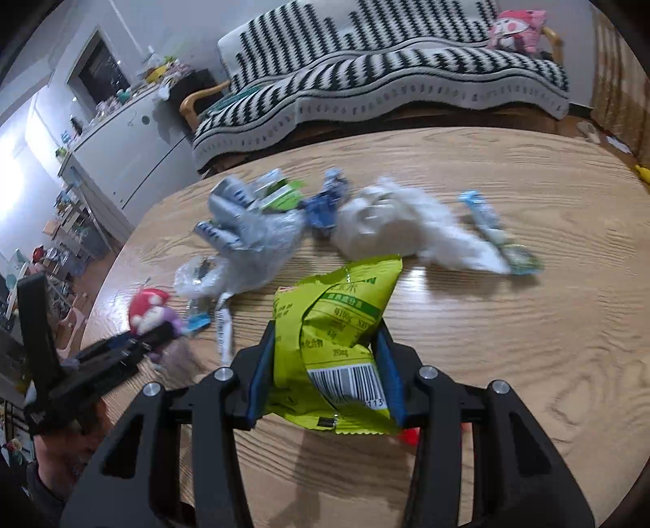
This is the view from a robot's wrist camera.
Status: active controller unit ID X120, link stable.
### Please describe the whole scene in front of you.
I'm looking over a light wooden table in a home, with a shiny green packet between the black jaws of my gripper. Crumpled plastic bags and wrappers lie further back on the table, and another black gripper is at the left with a hand near it. Behind the table are a sofa with a black-and-white cover, a white cabinet and a cluttered area to the left.

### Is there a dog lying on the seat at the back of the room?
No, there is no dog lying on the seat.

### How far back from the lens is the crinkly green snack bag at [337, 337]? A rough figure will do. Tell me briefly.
Its depth is about 0.10 m.

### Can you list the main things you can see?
I can see a green packet, crumpled plastic bags and wrappers, a wooden table, a sofa with a patterned cover, a pink cushion, a white cabinet, a curtain and black gripper parts.

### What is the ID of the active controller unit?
The active controller unit ID is X120.

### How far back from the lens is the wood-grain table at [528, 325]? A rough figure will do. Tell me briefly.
Estimated at 0.14 m.

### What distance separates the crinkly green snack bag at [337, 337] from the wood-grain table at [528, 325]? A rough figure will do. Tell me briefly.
It comes to 0.16 m.

